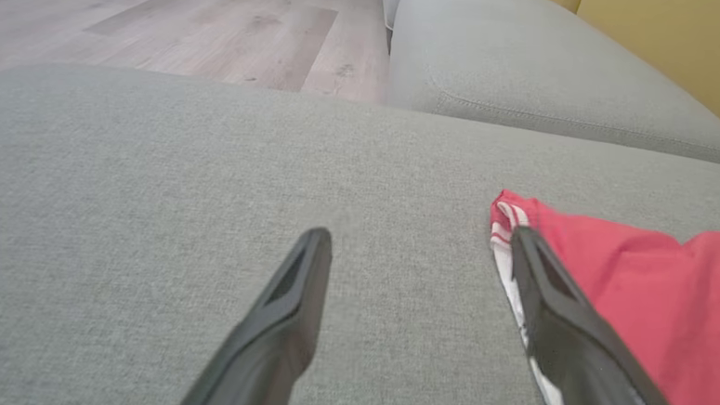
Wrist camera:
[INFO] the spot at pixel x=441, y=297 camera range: 9.0 in
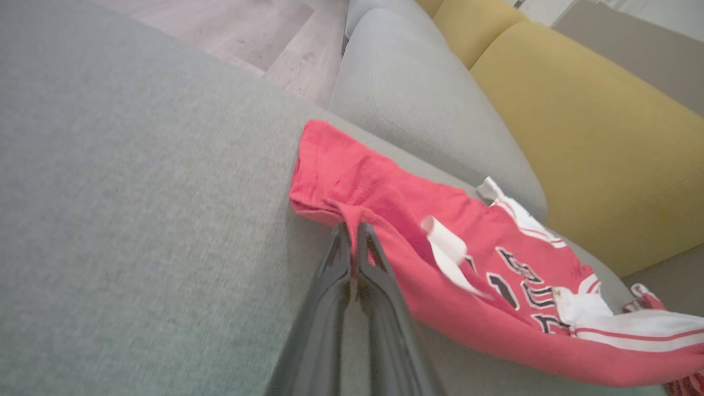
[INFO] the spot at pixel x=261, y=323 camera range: 5.5 in
